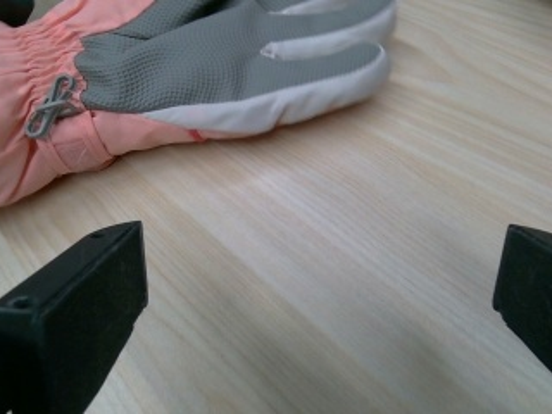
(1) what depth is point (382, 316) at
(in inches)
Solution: 5in.
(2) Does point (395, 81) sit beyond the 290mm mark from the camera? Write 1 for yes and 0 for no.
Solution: 0
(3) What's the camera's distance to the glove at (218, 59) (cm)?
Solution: 16cm.
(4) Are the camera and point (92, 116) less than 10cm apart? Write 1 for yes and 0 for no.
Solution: 0
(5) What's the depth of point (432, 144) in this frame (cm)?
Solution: 16cm.
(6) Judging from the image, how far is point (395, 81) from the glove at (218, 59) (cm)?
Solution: 9cm.
